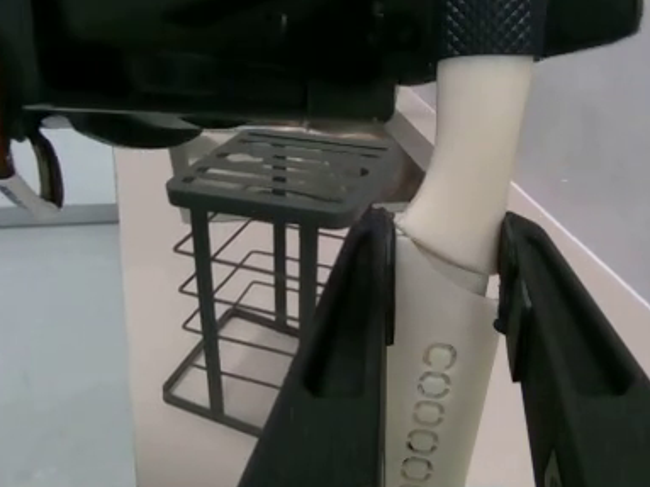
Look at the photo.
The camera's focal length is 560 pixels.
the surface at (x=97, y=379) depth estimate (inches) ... 50
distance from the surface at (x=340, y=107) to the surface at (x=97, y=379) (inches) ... 50
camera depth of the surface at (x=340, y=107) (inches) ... 6
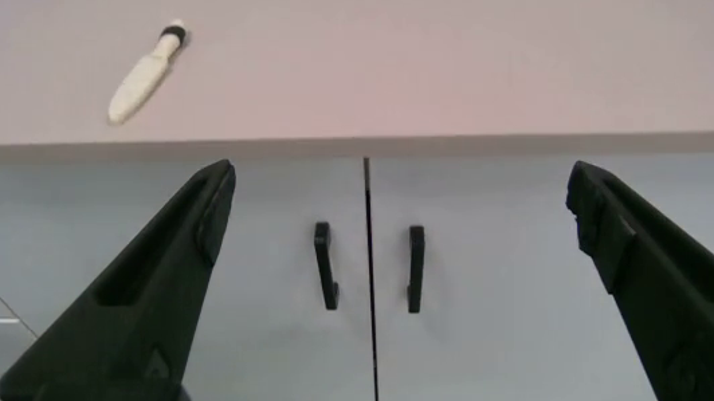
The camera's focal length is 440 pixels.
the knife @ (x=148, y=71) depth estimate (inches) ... 14
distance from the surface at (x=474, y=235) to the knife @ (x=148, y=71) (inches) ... 11
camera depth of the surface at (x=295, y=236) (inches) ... 14
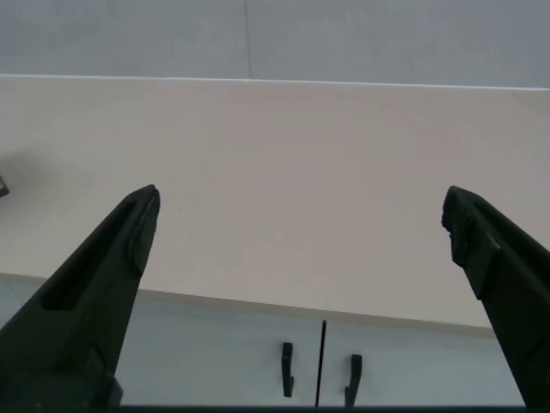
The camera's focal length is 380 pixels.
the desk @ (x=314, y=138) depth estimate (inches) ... 22
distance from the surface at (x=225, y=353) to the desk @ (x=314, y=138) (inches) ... 13
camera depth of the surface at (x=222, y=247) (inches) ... 16
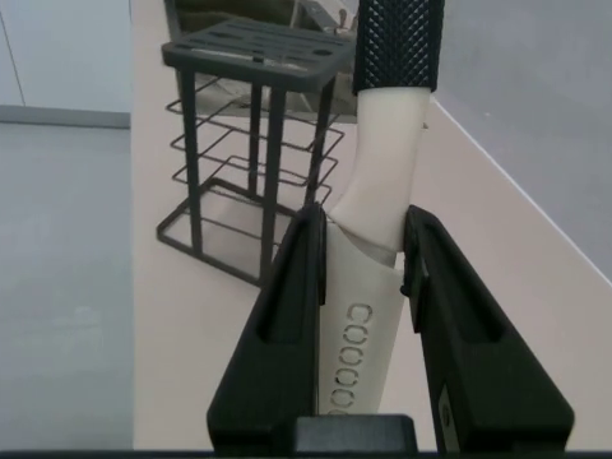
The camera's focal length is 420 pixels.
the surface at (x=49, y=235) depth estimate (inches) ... 49
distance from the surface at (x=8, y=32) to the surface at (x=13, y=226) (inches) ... 24
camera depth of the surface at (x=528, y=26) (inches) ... 23
